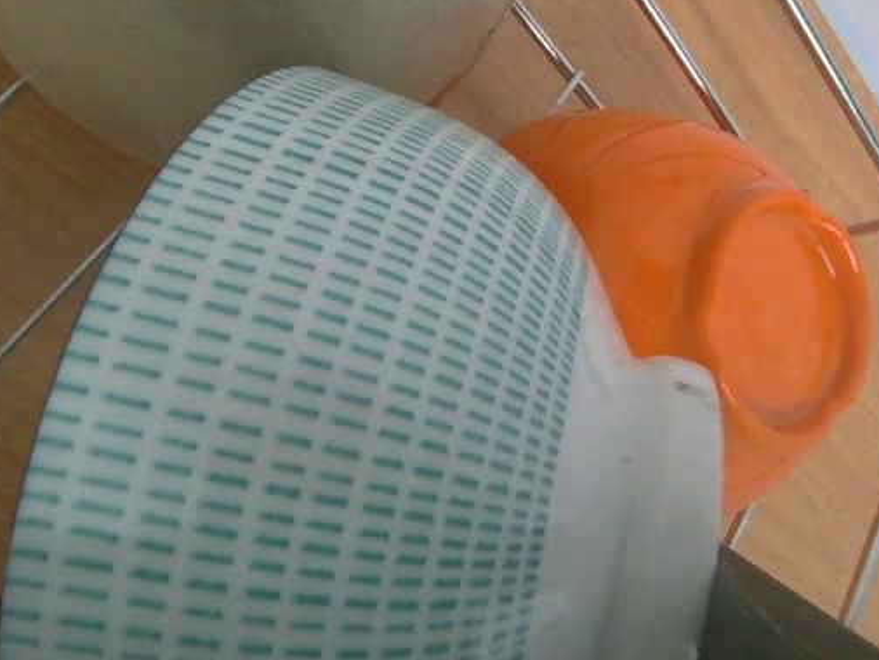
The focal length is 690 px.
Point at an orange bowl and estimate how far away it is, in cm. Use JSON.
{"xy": [737, 297], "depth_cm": 13.6}
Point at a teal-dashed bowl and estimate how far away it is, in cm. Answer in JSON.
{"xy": [318, 417], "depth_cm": 6.4}
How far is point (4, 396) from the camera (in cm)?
14.2
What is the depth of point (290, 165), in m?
0.074
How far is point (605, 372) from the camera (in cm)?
8.2
